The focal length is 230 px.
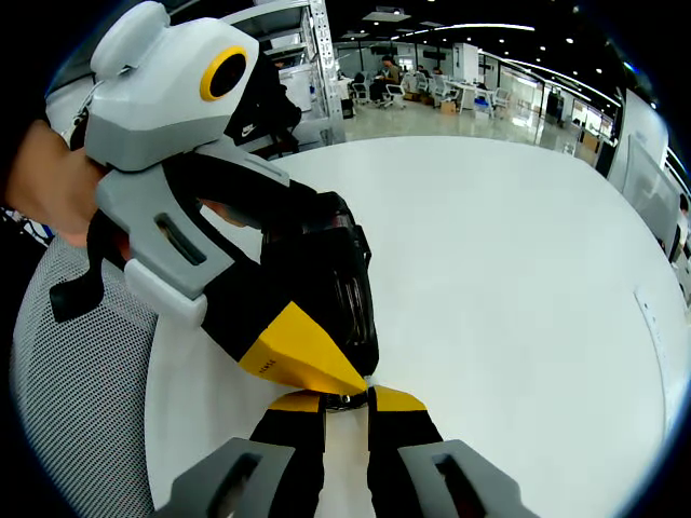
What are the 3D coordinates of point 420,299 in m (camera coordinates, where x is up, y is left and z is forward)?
(-0.018, -0.053, 0.162)

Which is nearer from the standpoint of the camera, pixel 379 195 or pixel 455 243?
pixel 455 243

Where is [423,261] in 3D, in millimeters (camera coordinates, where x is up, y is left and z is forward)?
(10, -62, 180)

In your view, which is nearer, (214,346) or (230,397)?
(230,397)

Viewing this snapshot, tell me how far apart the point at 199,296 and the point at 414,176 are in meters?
0.28

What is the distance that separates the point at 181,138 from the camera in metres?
0.07

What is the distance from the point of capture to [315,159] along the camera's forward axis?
36.5cm

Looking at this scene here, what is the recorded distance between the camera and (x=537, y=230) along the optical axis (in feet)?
0.61

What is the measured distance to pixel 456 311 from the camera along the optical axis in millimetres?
151

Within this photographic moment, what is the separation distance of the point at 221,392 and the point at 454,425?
0.522ft

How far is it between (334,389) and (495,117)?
16.397 ft

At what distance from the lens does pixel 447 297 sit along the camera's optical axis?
0.519ft

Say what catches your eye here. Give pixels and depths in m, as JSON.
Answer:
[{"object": "case", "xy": [329, 271], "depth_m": 0.100}]

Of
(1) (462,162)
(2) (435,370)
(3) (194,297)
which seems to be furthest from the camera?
(1) (462,162)

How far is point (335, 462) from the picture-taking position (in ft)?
0.33

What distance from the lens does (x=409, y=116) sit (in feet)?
9.20

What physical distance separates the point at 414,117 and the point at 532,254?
359.4cm

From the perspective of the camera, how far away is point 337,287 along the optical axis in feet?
0.33
